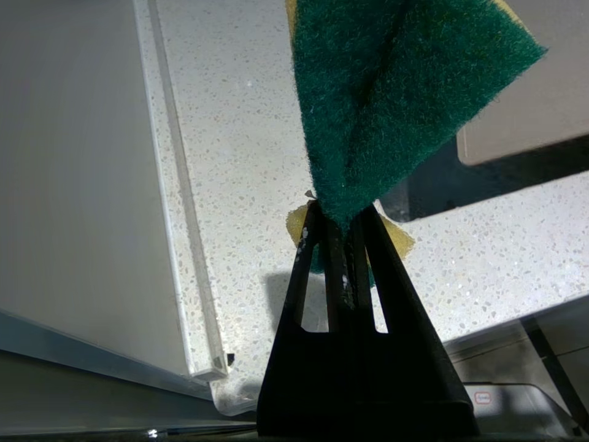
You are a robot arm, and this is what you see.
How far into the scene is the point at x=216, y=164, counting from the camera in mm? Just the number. 372
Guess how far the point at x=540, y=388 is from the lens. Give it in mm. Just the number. 917
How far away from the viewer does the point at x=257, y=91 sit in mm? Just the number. 418
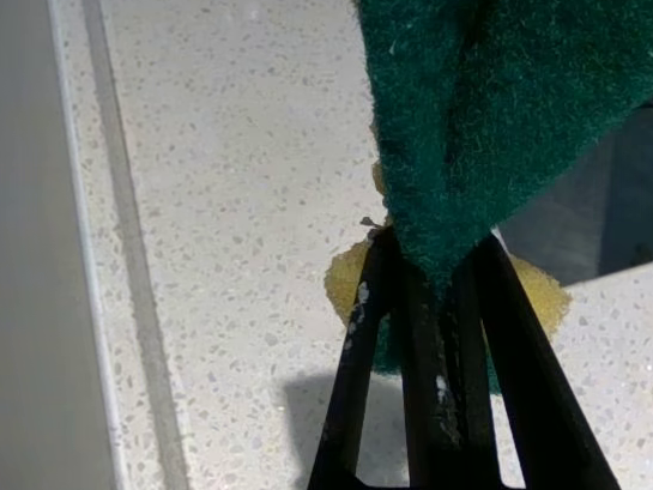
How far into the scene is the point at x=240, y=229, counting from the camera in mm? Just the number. 356
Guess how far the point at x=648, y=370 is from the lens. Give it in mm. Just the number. 305
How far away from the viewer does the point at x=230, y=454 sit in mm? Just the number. 302
